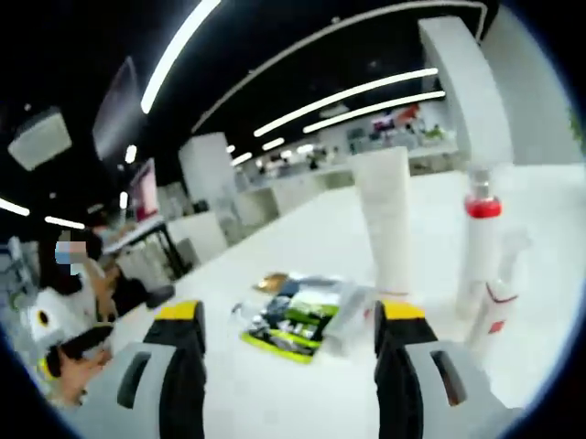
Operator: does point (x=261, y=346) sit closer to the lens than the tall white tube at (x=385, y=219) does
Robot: Nope
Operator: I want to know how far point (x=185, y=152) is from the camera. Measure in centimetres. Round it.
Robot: Approximately 397 centimetres.
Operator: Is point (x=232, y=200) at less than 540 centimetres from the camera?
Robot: Yep
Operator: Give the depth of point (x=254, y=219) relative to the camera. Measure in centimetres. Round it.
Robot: I'd estimate 356 centimetres.
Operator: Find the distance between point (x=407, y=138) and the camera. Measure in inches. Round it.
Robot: 101 inches, roughly.
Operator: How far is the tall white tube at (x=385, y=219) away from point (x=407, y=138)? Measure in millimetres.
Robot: ~3283 millimetres
